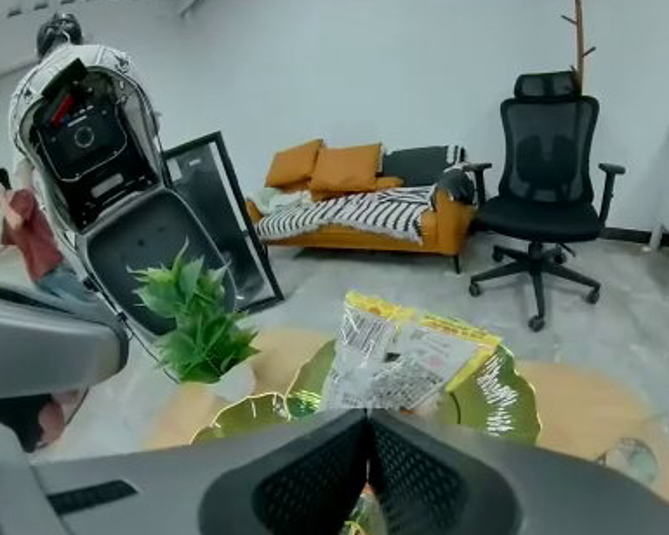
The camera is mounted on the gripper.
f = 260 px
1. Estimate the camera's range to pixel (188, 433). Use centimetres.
It's 47.5cm away.
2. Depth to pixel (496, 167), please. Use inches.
60.0in from the camera.
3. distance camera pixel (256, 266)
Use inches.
Roughly 67.9in from the viewpoint.
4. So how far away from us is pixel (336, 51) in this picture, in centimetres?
167.9cm or so.
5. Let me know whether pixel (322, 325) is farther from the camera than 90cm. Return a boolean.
true
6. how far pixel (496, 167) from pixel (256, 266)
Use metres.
roughly 1.731m
